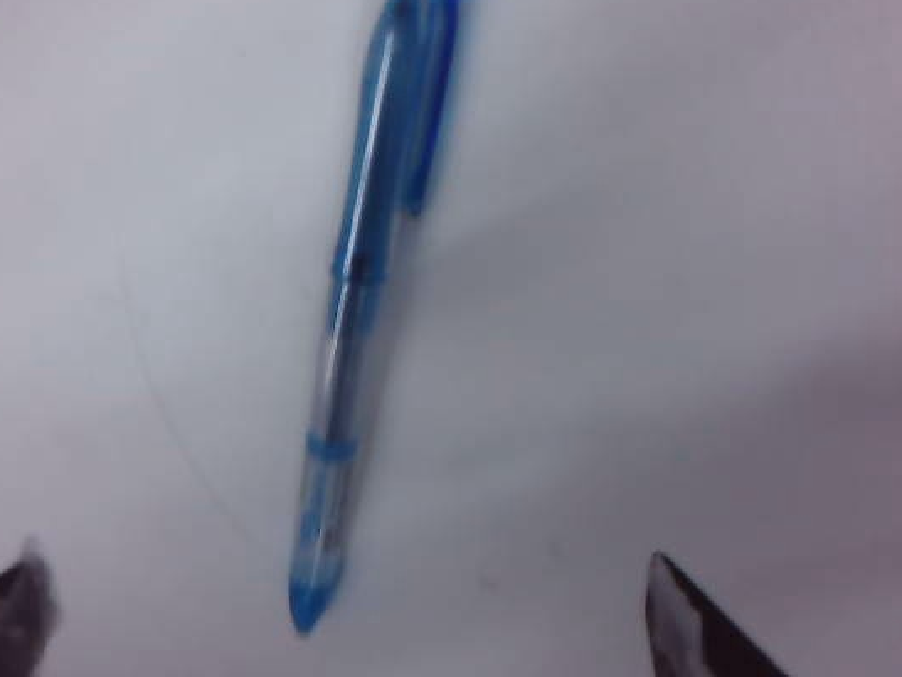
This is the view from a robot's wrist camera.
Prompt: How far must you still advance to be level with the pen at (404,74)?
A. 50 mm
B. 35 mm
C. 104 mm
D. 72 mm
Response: D. 72 mm

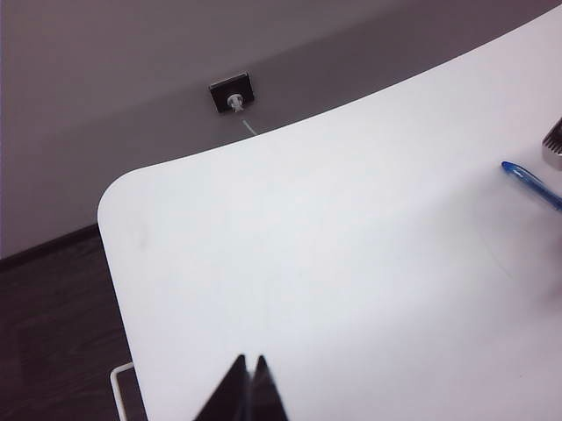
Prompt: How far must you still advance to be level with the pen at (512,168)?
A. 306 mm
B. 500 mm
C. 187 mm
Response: A. 306 mm

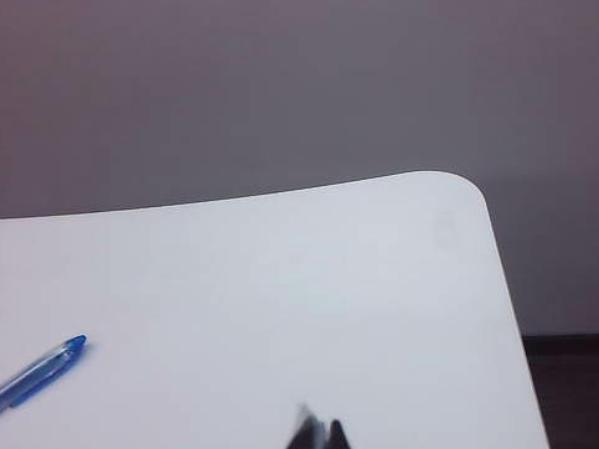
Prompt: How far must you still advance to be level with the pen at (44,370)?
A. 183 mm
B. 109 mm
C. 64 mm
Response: A. 183 mm

